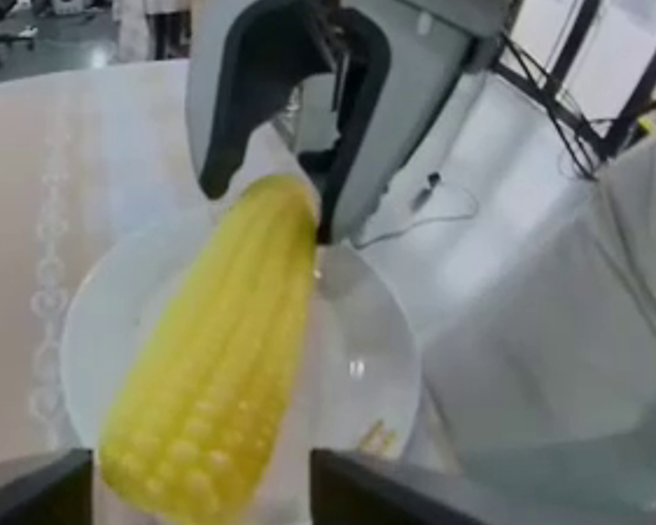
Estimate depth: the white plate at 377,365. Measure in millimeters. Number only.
153
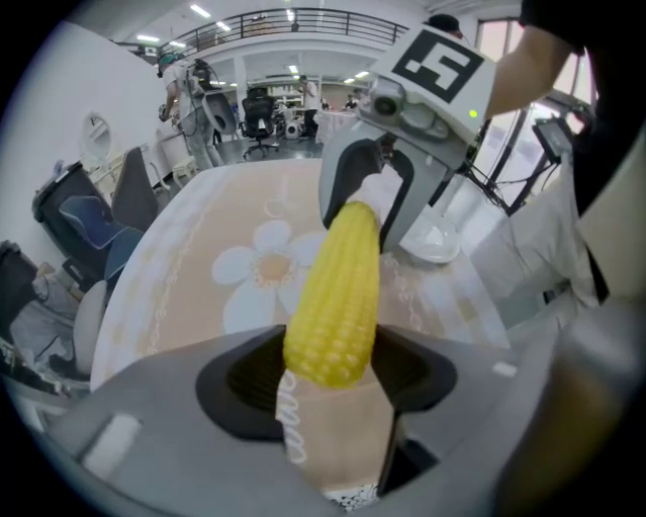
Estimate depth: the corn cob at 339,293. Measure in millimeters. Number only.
78
